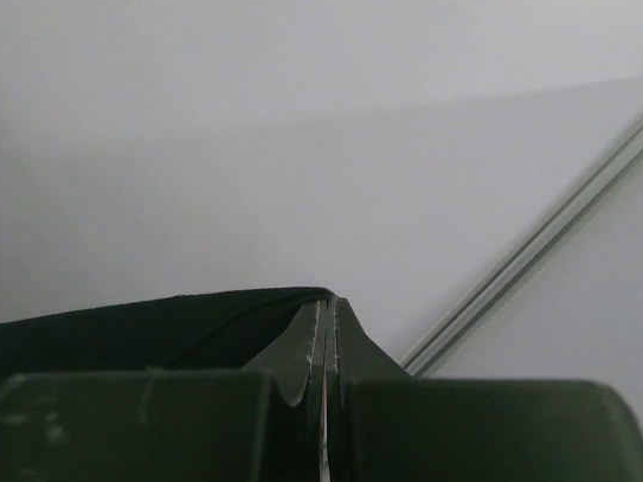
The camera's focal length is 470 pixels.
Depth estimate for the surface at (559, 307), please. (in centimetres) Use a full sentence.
In camera coordinates, the surface at (559, 307) has a depth of 52.8 centimeters.
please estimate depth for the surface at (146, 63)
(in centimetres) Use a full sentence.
From the lens, the surface at (146, 63) is about 51.1 centimeters away.
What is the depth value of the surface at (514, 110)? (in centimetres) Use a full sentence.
The camera is separated from the surface at (514, 110) by 51.9 centimeters.
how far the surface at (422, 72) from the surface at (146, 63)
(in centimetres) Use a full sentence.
The straight-line distance between the surface at (422, 72) and the surface at (146, 63) is 30.1 centimeters.
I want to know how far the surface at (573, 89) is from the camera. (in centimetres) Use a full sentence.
The camera depth at the surface at (573, 89) is 50.7 centimeters.
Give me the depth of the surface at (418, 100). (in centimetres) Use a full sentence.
From the lens, the surface at (418, 100) is about 52.0 centimeters away.
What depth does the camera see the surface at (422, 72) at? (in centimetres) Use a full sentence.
The depth of the surface at (422, 72) is 50.8 centimeters.
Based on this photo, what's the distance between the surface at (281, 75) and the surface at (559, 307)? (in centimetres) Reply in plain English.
Straight-line distance, the surface at (281, 75) to the surface at (559, 307): 41.3 centimeters.
